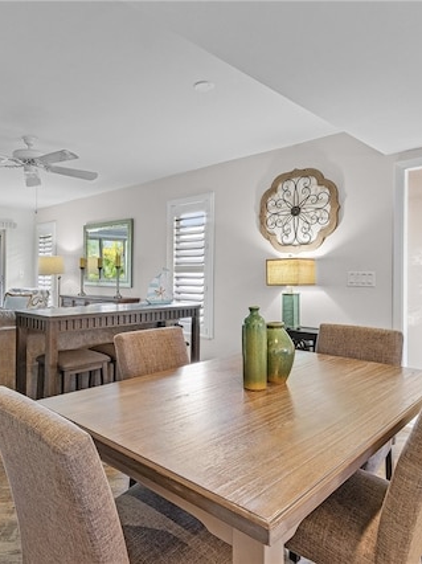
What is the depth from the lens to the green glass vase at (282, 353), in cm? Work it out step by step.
Edge pixels: (280, 321), (280, 384)
Actual size across the line of sight ≈ 25.2 cm
Size in pixels = 384 - 321 = 63 px
Focal length ≈ 410 px
Distance from the camera = focal length · actual size / size in pixels = 410 · 25.2 / 63 = 164.0 cm
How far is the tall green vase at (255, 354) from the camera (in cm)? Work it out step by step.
Edge pixels: (254, 306), (254, 391)
Actual size across the line of sight ≈ 32.9 cm
Size in pixels = 391 - 306 = 85 px
Distance from the camera = focal length · actual size / size in pixels = 410 · 32.9 / 85 = 158.7 cm
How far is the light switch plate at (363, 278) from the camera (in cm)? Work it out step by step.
Edge pixels: (347, 279), (375, 279)
Actual size across the line of sight ≈ 23.8 cm
Size in pixels = 375 - 347 = 28 px
Distance from the camera = focal length · actual size / size in pixels = 410 · 23.8 / 28 = 348.5 cm
